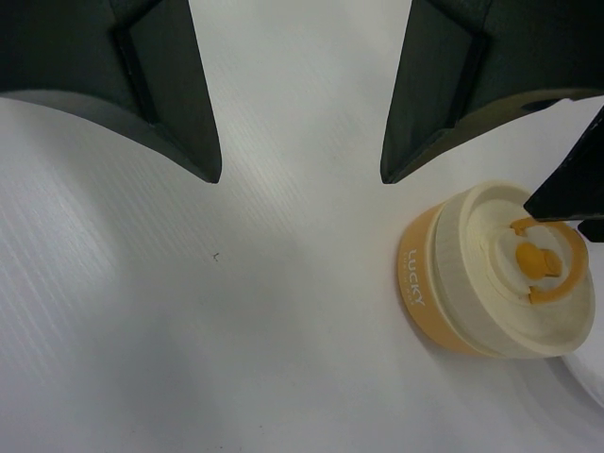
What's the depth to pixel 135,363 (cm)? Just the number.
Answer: 20.3
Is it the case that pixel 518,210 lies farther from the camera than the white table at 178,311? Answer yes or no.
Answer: yes
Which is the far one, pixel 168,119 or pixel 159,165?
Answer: pixel 159,165
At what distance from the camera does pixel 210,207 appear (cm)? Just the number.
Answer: 24.0
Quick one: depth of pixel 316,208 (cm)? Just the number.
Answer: 26.7
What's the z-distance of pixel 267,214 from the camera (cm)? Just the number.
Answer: 25.2
